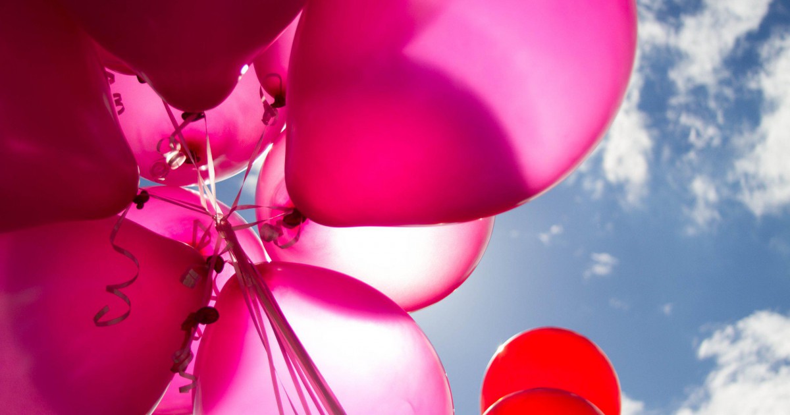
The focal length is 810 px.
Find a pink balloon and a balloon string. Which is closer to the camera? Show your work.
Pink balloon: at (371, 246), depth ≈ 94.3 cm
Balloon string: at (122, 285), depth ≈ 73.3 cm
Compare the depths: 73.3 < 94.3
Answer: balloon string
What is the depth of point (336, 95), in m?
0.748
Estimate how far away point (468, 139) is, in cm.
73.3
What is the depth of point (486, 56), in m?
0.713
